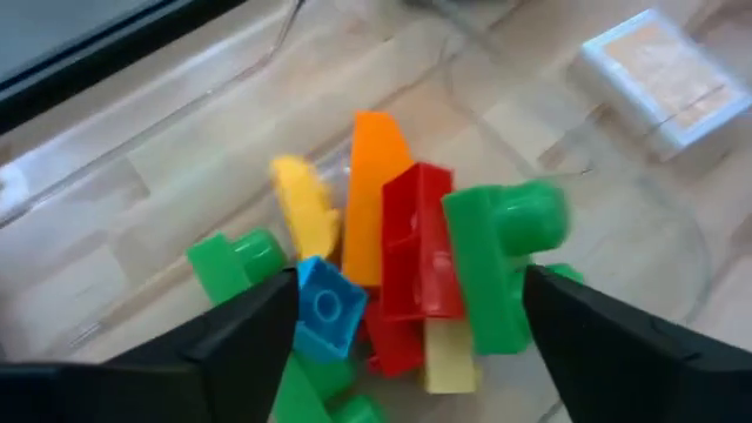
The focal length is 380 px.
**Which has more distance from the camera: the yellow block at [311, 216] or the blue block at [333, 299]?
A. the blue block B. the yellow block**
B

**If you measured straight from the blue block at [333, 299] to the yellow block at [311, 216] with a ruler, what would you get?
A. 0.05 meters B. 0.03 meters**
A

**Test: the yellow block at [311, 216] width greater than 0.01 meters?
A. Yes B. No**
A

